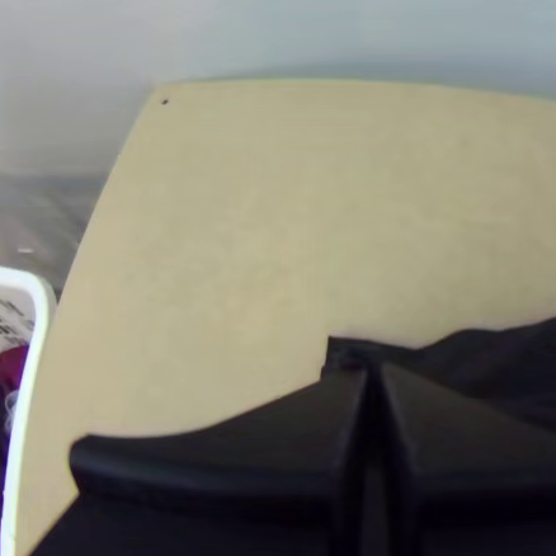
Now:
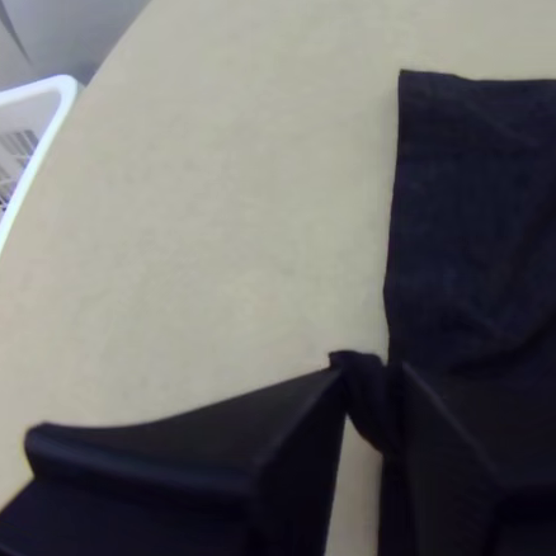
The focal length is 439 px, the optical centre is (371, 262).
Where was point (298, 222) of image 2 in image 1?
hidden
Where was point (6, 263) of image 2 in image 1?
[30, 480]
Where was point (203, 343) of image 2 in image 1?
out of view
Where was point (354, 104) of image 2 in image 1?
hidden
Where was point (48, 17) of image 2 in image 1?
[12, 130]
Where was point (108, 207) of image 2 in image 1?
hidden
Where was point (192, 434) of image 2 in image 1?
on the gripper
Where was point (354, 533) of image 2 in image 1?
out of view
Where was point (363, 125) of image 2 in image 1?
hidden
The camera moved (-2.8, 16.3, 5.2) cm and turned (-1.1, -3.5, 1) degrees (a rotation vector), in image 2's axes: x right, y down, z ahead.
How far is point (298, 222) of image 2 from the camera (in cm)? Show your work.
Same point in image 1: hidden, so can't triangulate
Depth ≈ 17.7 cm
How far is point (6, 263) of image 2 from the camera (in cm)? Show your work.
Same point in image 1: (30, 480)
Lens distortion: too large to triangulate
Depth ≈ 19.0 cm
